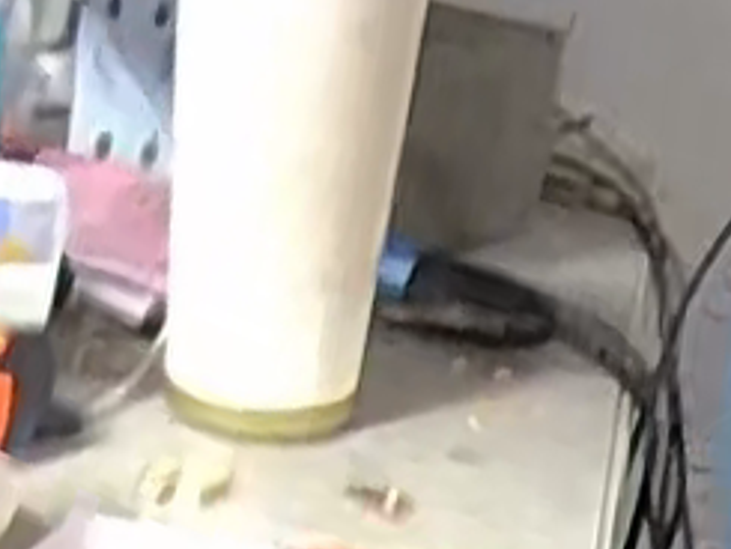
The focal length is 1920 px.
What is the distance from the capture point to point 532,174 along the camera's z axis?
0.955m

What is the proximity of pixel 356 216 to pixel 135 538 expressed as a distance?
0.470 feet

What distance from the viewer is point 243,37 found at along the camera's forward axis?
61.7 centimetres

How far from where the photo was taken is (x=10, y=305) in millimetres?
607

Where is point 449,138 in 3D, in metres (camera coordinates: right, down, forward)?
(0.040, -0.065, 0.919)

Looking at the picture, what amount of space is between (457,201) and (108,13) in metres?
0.215

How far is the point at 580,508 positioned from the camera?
632 mm

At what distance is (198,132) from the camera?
64.0 cm

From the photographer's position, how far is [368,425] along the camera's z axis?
68.5cm

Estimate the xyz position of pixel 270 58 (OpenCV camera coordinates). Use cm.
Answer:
(-3.0, -6.9, 61.7)

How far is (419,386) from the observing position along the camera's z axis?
0.727 m

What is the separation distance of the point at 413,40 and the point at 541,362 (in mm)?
174

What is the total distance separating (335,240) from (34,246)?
0.319 ft

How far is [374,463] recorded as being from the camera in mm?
630

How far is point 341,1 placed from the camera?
1.964 ft

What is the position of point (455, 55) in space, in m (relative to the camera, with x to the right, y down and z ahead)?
(0.043, -0.104, 0.910)

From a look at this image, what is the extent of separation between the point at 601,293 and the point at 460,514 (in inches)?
11.82

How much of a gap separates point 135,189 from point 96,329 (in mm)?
81
